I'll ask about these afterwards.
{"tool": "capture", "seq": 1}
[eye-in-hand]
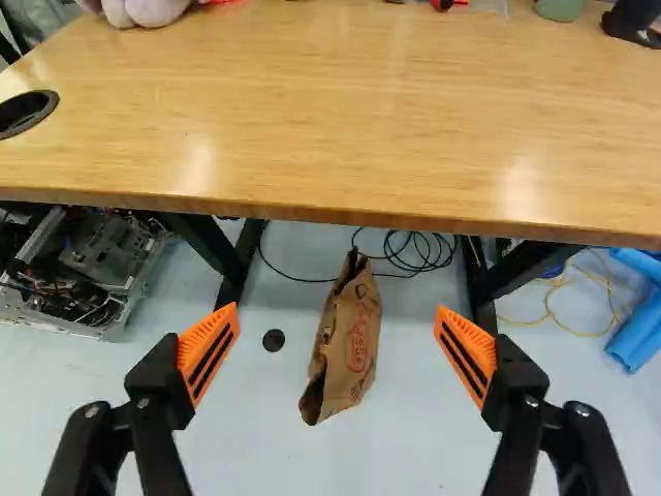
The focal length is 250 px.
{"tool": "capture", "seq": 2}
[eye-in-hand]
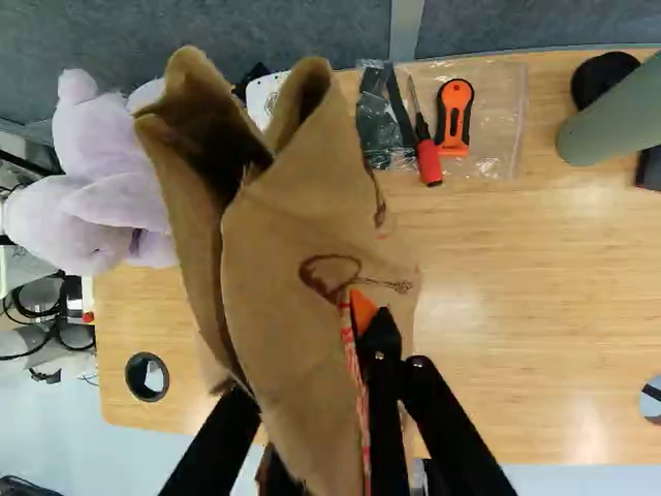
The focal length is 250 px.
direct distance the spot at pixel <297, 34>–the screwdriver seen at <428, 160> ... 26.1cm.
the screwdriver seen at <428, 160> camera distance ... 34.9cm.
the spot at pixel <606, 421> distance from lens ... 34.4cm.
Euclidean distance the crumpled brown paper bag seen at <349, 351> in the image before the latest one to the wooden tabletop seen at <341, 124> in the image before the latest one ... 50.4cm.
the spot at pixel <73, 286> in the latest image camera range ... 72.1cm.
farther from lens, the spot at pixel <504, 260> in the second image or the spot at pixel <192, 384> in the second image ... The spot at pixel <192, 384> in the second image.
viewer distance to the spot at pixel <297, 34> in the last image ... 35.0cm.
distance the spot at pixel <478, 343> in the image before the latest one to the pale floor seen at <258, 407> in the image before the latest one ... 78.7cm.
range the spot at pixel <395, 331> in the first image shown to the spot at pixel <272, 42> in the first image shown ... 80.4cm.
